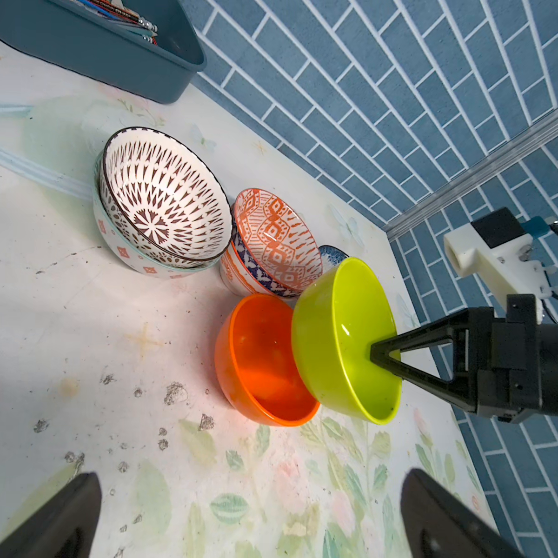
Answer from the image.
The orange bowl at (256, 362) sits 20 cm from the gripper's fingertips.
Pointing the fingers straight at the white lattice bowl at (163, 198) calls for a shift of 8 cm left and 3 cm up.
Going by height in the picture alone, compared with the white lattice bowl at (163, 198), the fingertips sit lower.
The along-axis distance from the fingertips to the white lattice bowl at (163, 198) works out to 24 cm.
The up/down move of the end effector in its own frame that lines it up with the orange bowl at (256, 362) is 10 cm down.
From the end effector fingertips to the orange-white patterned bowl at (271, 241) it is 29 cm.
